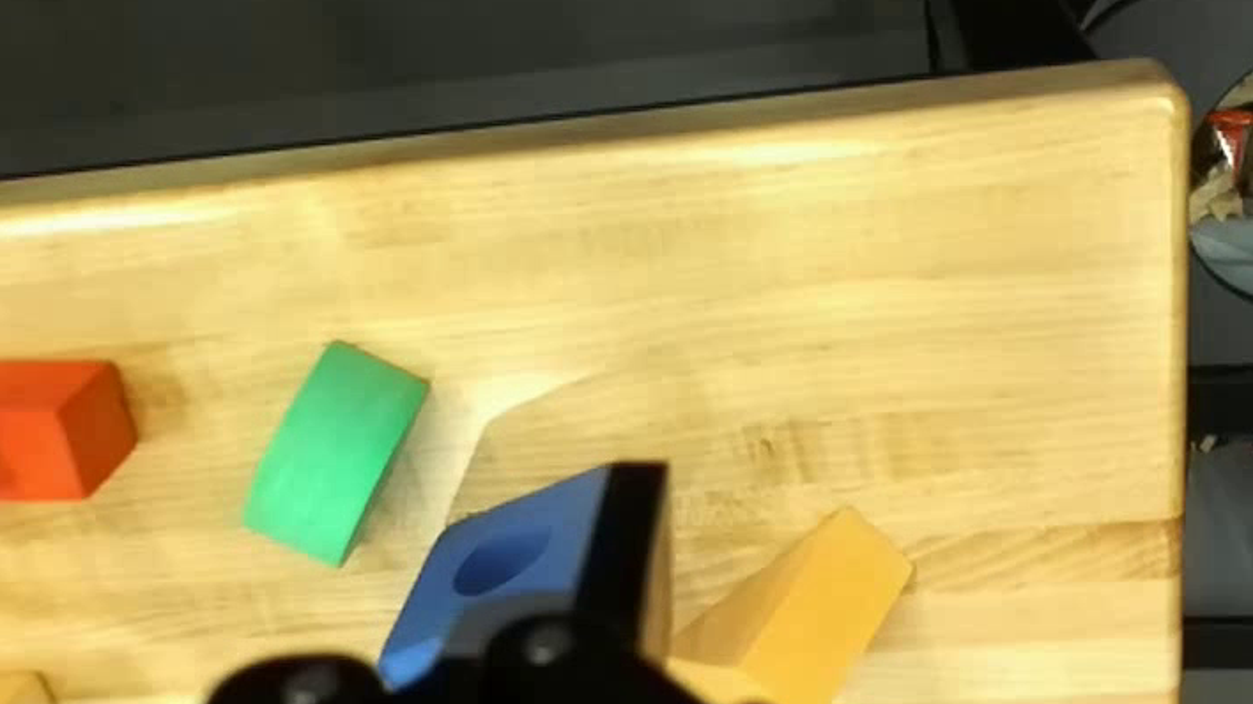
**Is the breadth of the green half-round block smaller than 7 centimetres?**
yes

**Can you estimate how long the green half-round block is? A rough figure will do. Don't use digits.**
seven centimetres

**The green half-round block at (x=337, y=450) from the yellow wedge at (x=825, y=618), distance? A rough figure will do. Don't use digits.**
eighteen centimetres

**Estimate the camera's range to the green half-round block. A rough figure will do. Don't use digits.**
forty-three centimetres

